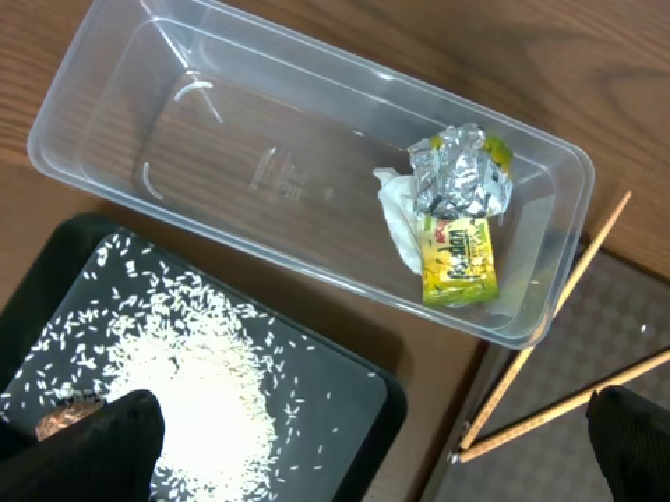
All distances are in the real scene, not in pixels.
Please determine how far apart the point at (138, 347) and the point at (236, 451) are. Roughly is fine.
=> 0.11 meters
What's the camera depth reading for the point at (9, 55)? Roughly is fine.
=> 0.38 meters
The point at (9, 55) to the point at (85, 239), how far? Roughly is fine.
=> 0.16 meters
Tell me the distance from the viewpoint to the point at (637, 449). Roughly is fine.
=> 0.08 meters
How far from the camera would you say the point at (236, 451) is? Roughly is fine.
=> 0.34 meters
